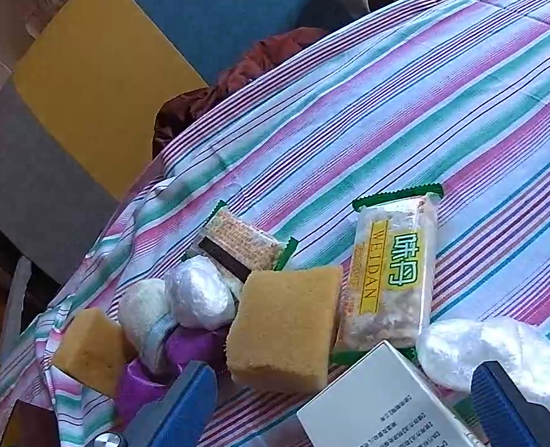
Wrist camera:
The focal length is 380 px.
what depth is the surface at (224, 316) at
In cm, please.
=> 23.1 cm.
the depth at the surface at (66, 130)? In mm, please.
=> 849 mm.
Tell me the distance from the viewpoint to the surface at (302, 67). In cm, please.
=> 41.8 cm.
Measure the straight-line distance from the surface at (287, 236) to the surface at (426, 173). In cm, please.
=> 11.2 cm.
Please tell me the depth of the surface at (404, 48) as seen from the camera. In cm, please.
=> 34.3 cm.
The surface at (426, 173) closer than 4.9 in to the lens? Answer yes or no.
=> No.
